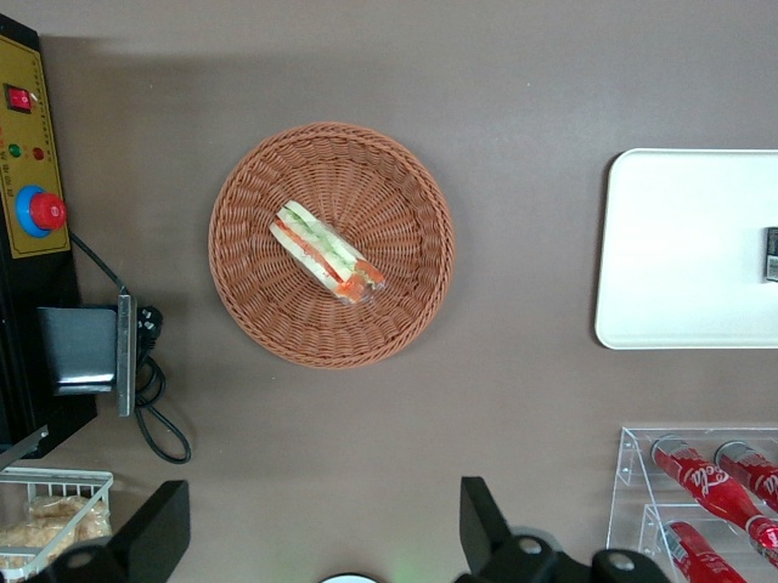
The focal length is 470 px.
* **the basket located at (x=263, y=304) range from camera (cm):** 60.4
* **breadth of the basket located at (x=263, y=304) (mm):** 290
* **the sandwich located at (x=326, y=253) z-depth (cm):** 50.8
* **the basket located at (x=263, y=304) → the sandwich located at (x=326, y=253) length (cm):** 14.6
